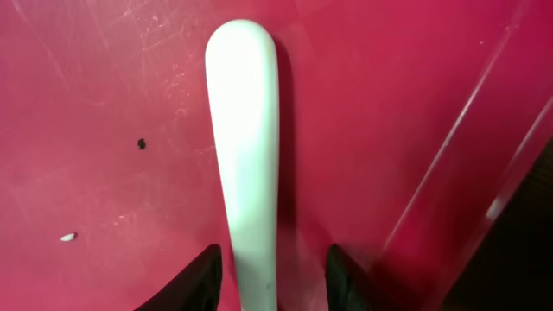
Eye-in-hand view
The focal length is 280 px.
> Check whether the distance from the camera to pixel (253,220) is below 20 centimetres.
Yes
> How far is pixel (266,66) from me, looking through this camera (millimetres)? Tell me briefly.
The range from the camera to pixel (266,66) is 78 millimetres.
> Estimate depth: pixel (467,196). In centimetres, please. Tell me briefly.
The distance from the camera to pixel (467,196) is 8.3 centimetres.
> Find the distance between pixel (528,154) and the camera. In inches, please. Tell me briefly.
The range from the camera to pixel (528,154) is 3.2 inches.
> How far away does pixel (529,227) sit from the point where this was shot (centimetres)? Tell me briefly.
The depth of pixel (529,227) is 8.8 centimetres.
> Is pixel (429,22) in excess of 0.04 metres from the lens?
Yes
